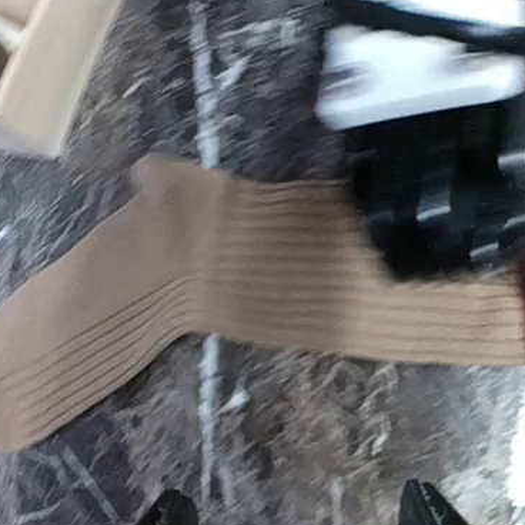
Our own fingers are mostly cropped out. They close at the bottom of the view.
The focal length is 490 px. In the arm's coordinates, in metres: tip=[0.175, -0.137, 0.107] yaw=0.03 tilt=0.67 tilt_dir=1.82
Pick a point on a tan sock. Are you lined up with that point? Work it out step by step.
Tan sock: pixel (211, 251)
Going straight down, the gripper lands at: (339, 438)
Gap right in the picture ≈ -0.054 m
Gap up in the picture ≈ 0.080 m
Picture right, in the arm's axes = (cos(yaw), sin(yaw)) = (cos(0.03), sin(0.03)) = (1.000, 0.030)
Picture up, in the arm's axes = (-sin(yaw), cos(yaw)) = (-0.030, 1.000)
Move = gap right × picture right + gap up × picture up = -0.054 × (1.000, 0.030) + 0.080 × (-0.030, 1.000) = (-0.056, 0.078) m
Goal = tip + move = (0.175, -0.137) + (-0.056, 0.078) = (0.119, -0.059) m
Length of the move = √((-0.056)² + 0.078²) = 0.096 m
Lined up (within 0.02 m)? 0.096 ≥ 0.02, so no
